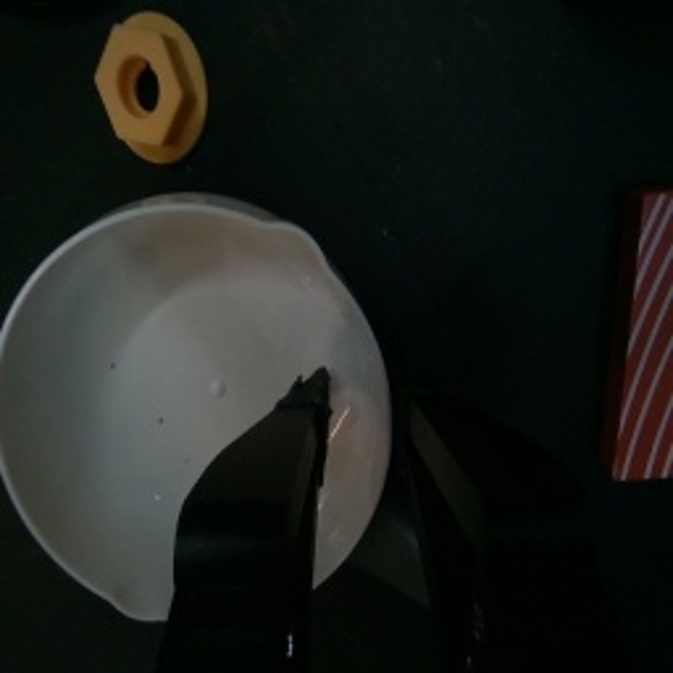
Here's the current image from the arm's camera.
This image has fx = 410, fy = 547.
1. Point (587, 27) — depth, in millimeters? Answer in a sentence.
Point (587, 27) is at a depth of 128 mm.
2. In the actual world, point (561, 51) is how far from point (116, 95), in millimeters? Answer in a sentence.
The distance from point (561, 51) to point (116, 95) is 139 mm.
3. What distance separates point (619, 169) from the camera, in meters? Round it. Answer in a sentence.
Point (619, 169) lies at roughly 0.14 m from the camera.
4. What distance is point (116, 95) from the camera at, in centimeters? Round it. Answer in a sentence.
The distance between the lens and point (116, 95) is 12 cm.
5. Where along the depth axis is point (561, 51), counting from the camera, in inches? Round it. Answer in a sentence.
Measured from the camera, point (561, 51) is 5 in away.
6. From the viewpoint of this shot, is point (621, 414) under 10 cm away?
no
